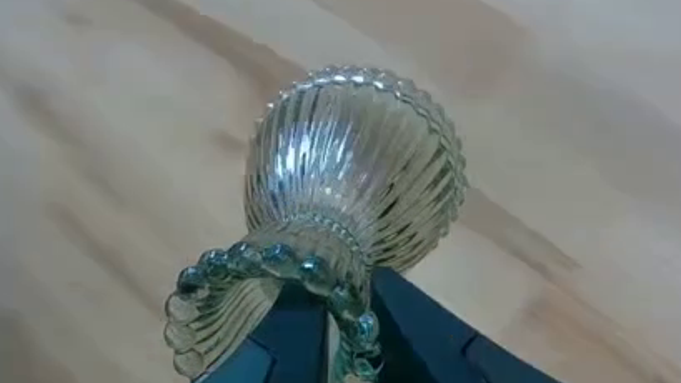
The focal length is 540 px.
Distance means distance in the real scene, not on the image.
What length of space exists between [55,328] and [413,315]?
0.38m

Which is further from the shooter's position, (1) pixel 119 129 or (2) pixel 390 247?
(1) pixel 119 129

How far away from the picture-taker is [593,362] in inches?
10.32

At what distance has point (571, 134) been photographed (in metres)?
0.26

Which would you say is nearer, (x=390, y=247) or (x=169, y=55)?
(x=390, y=247)

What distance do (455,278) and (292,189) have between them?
0.18 m

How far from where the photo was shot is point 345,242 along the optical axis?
0.11 metres

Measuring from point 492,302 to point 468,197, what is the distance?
0.178 feet

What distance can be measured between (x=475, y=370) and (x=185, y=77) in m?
0.29

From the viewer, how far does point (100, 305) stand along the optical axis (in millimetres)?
361

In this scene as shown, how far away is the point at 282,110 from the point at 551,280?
18.0cm

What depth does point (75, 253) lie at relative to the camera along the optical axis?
1.197ft

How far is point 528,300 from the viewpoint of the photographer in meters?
0.27

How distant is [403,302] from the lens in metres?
0.09

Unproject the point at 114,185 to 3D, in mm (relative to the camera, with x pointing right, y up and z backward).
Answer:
(-151, 4, -348)

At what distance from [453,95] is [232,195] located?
139mm

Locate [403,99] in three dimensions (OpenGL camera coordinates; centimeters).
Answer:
(1.6, 2.4, -14.5)

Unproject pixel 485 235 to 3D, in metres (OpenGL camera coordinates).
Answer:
(0.072, -0.022, -0.274)

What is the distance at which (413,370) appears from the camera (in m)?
0.08

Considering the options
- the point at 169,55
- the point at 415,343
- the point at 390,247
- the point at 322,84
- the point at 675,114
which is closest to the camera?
the point at 415,343

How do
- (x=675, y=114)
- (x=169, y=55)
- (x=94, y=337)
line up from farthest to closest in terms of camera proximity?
(x=94, y=337) → (x=169, y=55) → (x=675, y=114)

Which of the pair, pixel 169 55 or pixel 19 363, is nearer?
pixel 169 55

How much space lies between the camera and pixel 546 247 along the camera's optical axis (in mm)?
266
